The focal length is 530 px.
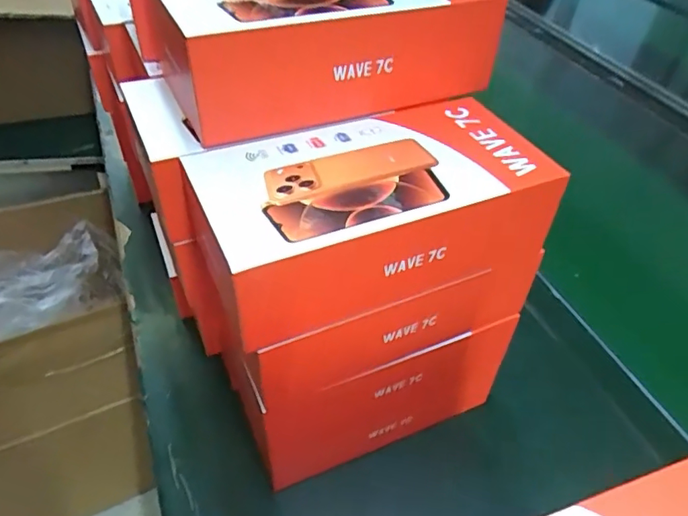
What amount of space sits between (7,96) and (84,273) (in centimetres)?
67.2

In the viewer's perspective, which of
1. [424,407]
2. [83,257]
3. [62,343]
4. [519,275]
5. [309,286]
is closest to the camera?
[309,286]

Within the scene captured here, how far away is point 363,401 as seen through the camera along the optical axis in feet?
1.110

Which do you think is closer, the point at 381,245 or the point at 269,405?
the point at 381,245

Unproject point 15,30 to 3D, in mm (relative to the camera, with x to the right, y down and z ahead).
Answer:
(-774, -537, 1299)

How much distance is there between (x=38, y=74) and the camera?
1.331 metres

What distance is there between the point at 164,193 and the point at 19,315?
810 millimetres

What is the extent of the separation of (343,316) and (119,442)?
85.7 cm

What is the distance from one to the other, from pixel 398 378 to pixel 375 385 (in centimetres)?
1.7

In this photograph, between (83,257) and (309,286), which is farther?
(83,257)

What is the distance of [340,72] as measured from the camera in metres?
0.283

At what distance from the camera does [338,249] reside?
22.9 cm

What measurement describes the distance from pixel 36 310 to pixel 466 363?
850 millimetres

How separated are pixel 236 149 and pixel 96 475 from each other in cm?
93.6

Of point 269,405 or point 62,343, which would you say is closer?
point 269,405

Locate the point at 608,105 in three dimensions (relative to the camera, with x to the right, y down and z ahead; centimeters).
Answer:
(50.2, -28.7, 99.4)

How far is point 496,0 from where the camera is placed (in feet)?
0.974

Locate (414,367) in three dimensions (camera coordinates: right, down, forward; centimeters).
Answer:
(4.6, 7.1, 33.6)

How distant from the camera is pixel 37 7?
125.7cm

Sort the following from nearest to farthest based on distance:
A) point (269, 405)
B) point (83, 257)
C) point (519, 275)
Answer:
point (269, 405) < point (519, 275) < point (83, 257)

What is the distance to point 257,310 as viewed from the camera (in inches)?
9.16

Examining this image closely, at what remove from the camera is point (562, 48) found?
1082mm

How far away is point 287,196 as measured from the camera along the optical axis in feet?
0.821
